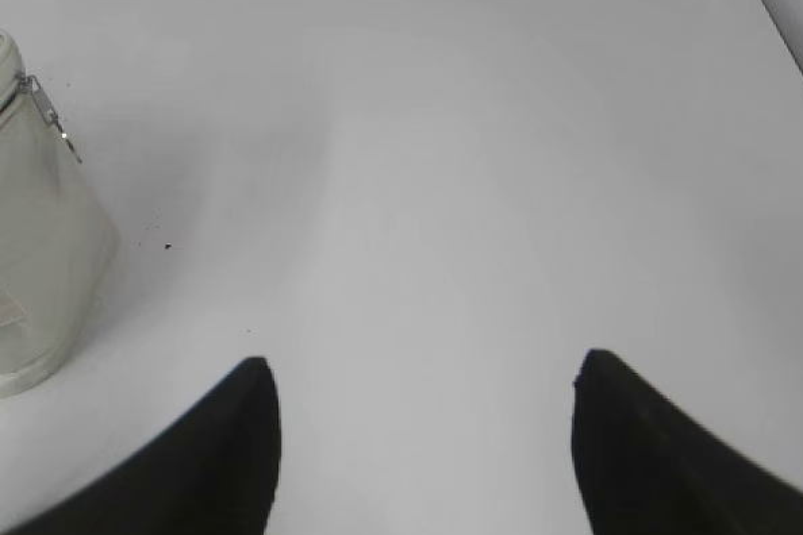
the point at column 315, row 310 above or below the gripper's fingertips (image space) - above
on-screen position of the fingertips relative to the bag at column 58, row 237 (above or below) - below
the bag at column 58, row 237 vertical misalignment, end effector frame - down 54mm
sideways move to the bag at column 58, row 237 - left 186mm
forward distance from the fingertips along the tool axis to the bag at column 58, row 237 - 225mm
